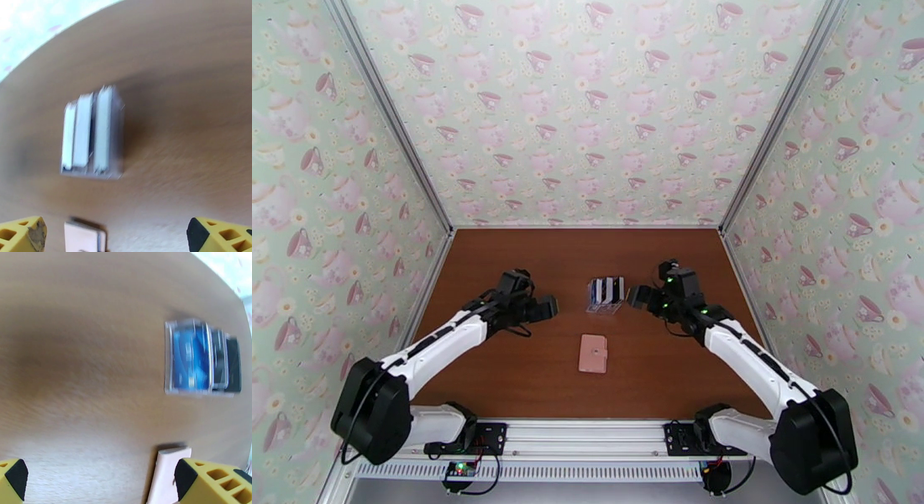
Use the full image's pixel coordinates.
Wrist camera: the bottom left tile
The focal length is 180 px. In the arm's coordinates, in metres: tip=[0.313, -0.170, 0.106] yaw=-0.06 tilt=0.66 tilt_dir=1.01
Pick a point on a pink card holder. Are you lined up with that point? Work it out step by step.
Pink card holder: at (167, 476)
Spot straight below the gripper: (73, 436)
Gap right in the image ≈ 0.133 m
Gap up in the image ≈ -0.075 m
Image right, in the arm's axes = (cos(yaw), sin(yaw)) = (cos(-0.06), sin(-0.06)) = (0.998, -0.060)
Image up, in the arm's axes = (-sin(yaw), cos(yaw)) = (0.060, 0.998)
Move = gap right · image right + gap up · image up = 0.133 · (0.998, -0.060) + (-0.075) · (0.060, 0.998) = (0.128, -0.083) m
Target = tip + move = (0.313, -0.170) + (0.128, -0.083) = (0.441, -0.253) m
Distance to move = √(0.128² + (-0.083)²) = 0.153 m
Lined up (within 0.02 m)? 0.153 ≥ 0.02, so no
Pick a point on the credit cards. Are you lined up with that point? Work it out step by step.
Credit cards: at (202, 358)
Spot straight below the gripper: (73, 436)
Gap right in the image ≈ 0.160 m
Gap up in the image ≈ 0.093 m
Image right, in the arm's axes = (cos(yaw), sin(yaw)) = (cos(-0.06), sin(-0.06)) = (0.998, -0.060)
Image up, in the arm's axes = (-sin(yaw), cos(yaw)) = (0.060, 0.998)
Move = gap right · image right + gap up · image up = 0.160 · (0.998, -0.060) + 0.093 · (0.060, 0.998) = (0.165, 0.083) m
Target = tip + move = (0.313, -0.170) + (0.165, 0.083) = (0.478, -0.087) m
Distance to move = √(0.165² + 0.083²) = 0.185 m
Lined up (within 0.02 m)? 0.185 ≥ 0.02, so no
